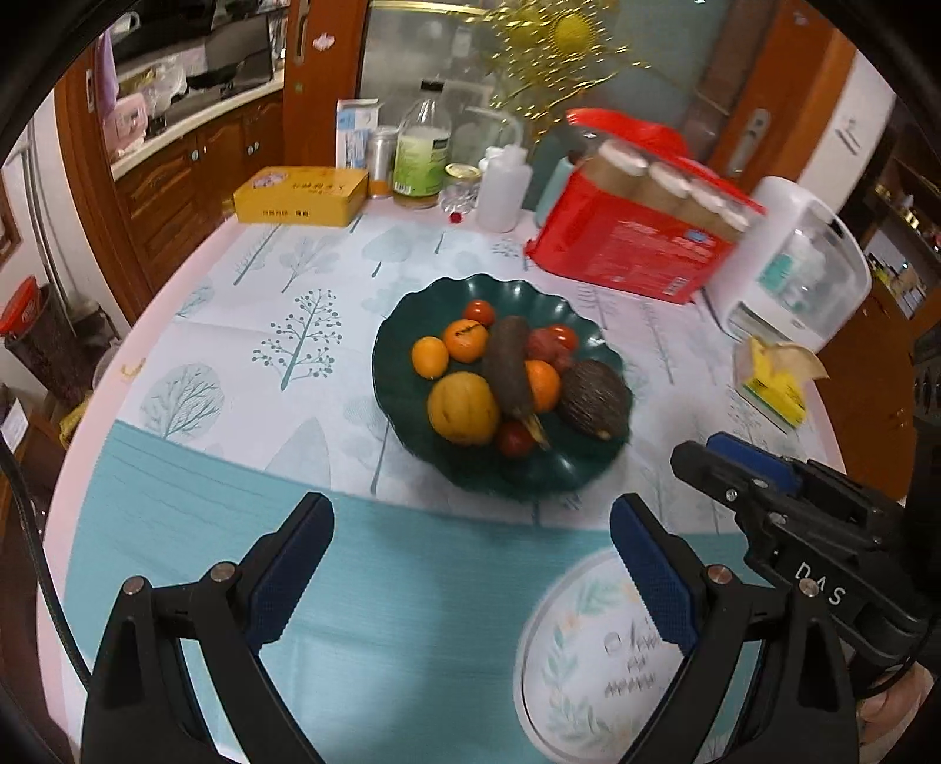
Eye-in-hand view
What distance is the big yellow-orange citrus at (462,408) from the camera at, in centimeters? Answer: About 25 centimeters
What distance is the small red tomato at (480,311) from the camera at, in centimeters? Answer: About 34 centimeters
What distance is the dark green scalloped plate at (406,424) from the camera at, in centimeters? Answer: About 26 centimeters
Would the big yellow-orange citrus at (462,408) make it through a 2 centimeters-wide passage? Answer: No
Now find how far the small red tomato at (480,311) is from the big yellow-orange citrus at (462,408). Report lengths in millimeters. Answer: About 126 millimeters
